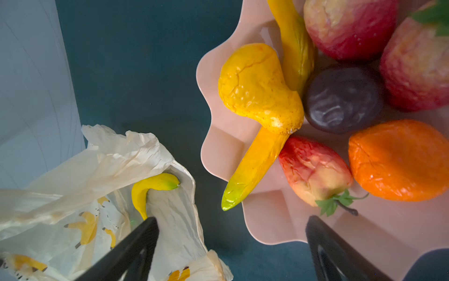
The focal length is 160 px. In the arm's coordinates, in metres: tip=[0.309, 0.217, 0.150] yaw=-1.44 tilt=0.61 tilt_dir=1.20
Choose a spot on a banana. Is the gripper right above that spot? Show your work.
Banana: pixel (252, 170)
Going straight down, the gripper lands at: (273, 171)
Offset right in the image ≈ -0.014 m
Offset up in the image ≈ 0.008 m
Image right, in the arm's axes = (cos(yaw), sin(yaw)) = (cos(-1.44), sin(-1.44)) = (0.130, -0.991)
Image up, in the arm's axes = (-sin(yaw), cos(yaw)) = (0.991, 0.130)
Move = offset right · image right + offset up · image up = -0.014 · (0.130, -0.991) + 0.008 · (0.991, 0.130) = (0.006, 0.015) m
Target = tip + move = (0.309, 0.217) + (0.006, 0.015) = (0.315, 0.232) m
Length of the move = √(0.006² + 0.015²) = 0.016 m
Lined up (within 0.02 m)? 0.016 < 0.02, so yes
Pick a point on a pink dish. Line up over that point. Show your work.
Pink dish: pixel (218, 150)
Going straight down, the gripper lands at: (273, 171)
Offset right in the image ≈ -0.063 m
Offset up in the image ≈ 0.018 m
Image right, in the arm's axes = (cos(yaw), sin(yaw)) = (cos(-1.44), sin(-1.44)) = (0.130, -0.991)
Image up, in the arm's axes = (-sin(yaw), cos(yaw)) = (0.991, 0.130)
Move = offset right · image right + offset up · image up = -0.063 · (0.130, -0.991) + 0.018 · (0.991, 0.130) = (0.010, 0.065) m
Target = tip + move = (0.309, 0.217) + (0.010, 0.065) = (0.319, 0.282) m
Length of the move = √(0.010² + 0.065²) = 0.066 m
Lined up before the move (within 0.02 m)? 0.066 ≥ 0.02, so no
